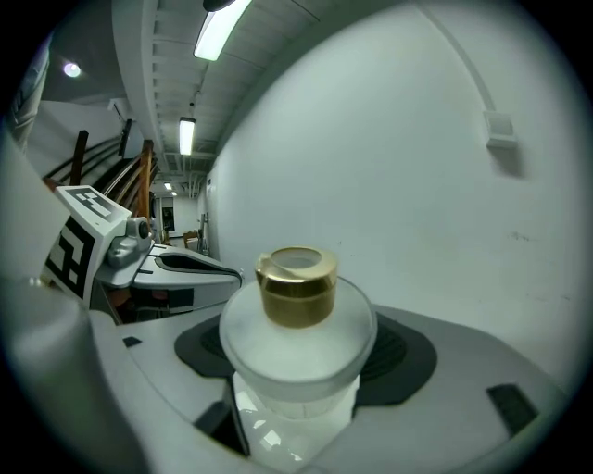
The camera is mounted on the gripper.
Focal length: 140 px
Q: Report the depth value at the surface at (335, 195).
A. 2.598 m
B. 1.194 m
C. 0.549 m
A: C
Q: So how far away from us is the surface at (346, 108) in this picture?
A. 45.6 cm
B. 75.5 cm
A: A
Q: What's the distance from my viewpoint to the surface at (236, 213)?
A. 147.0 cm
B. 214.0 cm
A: A
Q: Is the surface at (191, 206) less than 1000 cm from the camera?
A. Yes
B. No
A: A
